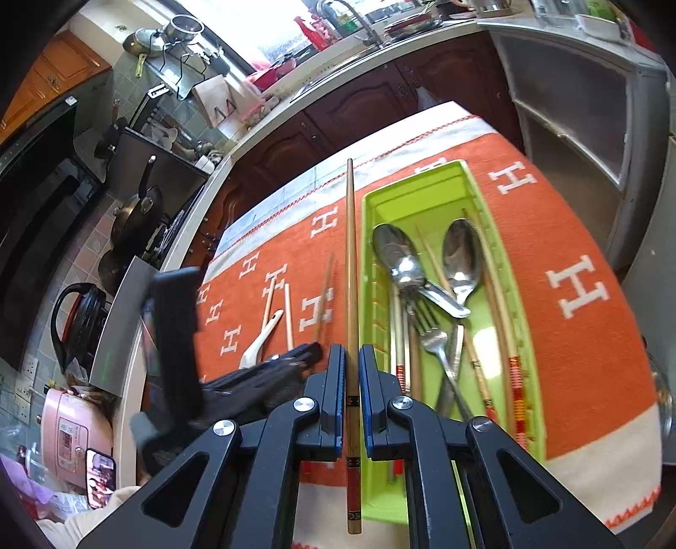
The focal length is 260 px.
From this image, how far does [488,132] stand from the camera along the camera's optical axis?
0.289 m

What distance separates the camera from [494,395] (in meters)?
0.154

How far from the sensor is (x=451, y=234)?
0.210 meters

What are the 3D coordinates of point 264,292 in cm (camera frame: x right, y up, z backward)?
(-12.9, -0.4, -38.0)

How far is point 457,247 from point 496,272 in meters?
0.040

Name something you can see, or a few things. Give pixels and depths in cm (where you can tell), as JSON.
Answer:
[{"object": "fork", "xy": [432, 333], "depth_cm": 20.1}, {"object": "green tray", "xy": [422, 186], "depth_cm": 25.6}, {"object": "lighter chopstick", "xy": [350, 253]}]

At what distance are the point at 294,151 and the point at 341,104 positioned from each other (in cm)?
25.8

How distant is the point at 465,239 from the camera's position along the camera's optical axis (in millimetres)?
201

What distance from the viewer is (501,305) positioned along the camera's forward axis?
17.8 cm

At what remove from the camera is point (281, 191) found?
56.5 centimetres

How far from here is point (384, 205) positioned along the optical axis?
280 millimetres

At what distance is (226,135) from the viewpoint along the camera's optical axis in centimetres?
94.5

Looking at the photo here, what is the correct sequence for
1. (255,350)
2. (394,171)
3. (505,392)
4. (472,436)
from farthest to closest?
1. (394,171)
2. (255,350)
3. (505,392)
4. (472,436)

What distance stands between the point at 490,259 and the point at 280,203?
1.473 ft

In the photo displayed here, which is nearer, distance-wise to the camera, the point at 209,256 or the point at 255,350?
the point at 255,350

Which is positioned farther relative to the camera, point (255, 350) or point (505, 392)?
point (255, 350)

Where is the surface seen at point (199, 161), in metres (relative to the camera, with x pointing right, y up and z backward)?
(-0.611, 0.519, -0.835)

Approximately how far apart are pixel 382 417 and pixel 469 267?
6.33 inches
